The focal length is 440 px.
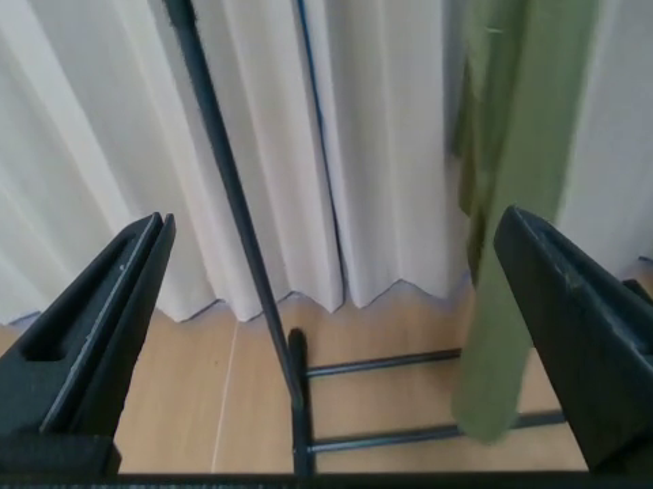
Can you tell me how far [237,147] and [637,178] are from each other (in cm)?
74.7

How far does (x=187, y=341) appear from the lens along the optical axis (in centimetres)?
104.6

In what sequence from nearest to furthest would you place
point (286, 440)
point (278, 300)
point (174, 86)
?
point (174, 86) < point (286, 440) < point (278, 300)

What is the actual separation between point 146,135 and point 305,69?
1.089ft

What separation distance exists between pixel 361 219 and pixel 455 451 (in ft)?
1.52

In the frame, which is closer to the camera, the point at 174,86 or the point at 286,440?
the point at 174,86

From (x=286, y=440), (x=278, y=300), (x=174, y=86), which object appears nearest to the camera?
(x=174, y=86)

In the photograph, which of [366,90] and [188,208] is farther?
[188,208]

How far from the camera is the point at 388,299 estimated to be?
1055 millimetres

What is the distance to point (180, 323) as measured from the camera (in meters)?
1.09

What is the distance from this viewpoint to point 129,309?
4.07 inches

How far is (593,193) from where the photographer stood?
2.922ft

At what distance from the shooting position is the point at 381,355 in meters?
0.95

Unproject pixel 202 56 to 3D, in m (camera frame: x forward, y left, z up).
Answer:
(0.428, 0.124, 0.188)

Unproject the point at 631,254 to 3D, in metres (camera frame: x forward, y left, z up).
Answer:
(0.975, -0.657, -0.022)

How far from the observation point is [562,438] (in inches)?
31.36

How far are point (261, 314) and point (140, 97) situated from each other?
0.57m

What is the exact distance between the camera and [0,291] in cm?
106.2

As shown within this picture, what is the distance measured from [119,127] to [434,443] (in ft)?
2.66

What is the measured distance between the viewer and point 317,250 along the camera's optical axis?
0.94 m

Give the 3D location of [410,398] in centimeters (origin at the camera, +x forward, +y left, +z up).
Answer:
(87.5, -16.5, -30.5)

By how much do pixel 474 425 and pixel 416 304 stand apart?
0.52m

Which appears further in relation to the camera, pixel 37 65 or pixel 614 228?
pixel 614 228
